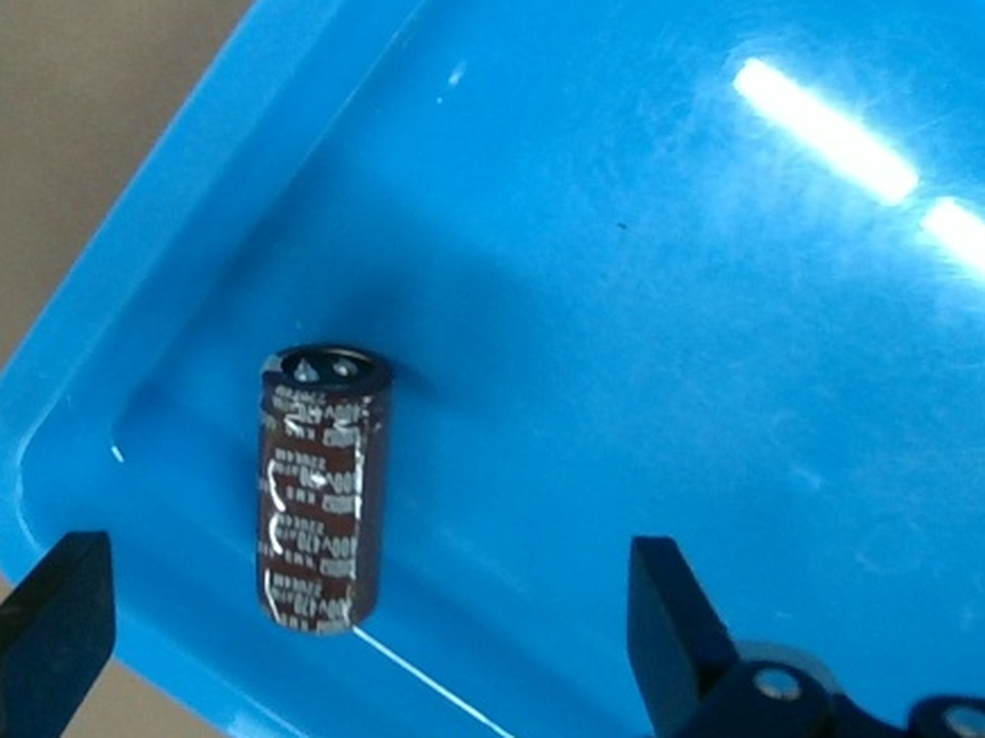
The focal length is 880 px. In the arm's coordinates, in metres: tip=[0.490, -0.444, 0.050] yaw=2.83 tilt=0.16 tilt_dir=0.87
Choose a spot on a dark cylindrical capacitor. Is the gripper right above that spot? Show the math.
Dark cylindrical capacitor: at (324, 390)
Spot straight below the gripper: (389, 490)
Offset right in the picture ≈ -0.013 m
Offset up in the picture ≈ 0.026 m
Picture right, in the arm's axes = (cos(yaw), sin(yaw)) = (cos(2.83), sin(2.83)) = (-0.952, 0.307)
Picture up, in the arm's axes = (-sin(yaw), cos(yaw)) = (-0.307, -0.952)
Move = offset right × picture right + offset up × picture up = -0.013 × (-0.952, 0.307) + 0.026 × (-0.307, -0.952) = (0.004, -0.029) m
New position = tip + move = (0.490, -0.444) + (0.004, -0.029) = (0.494, -0.473) m
Distance to move = √(0.004² + (-0.029)²) = 0.029 m
Lined up (within 0.02 m)? 0.029 ≥ 0.02, so no
